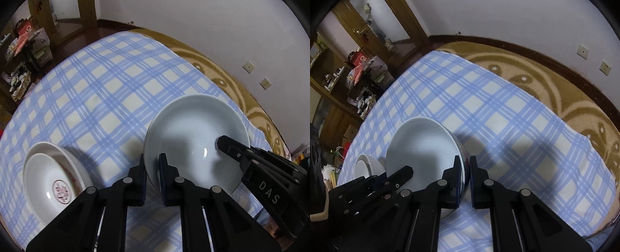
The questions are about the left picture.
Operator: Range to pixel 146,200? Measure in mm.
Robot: roughly 147 mm
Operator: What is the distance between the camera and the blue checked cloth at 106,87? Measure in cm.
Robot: roughly 20.6 cm
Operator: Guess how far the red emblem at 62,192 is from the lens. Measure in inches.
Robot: roughly 5.2 in
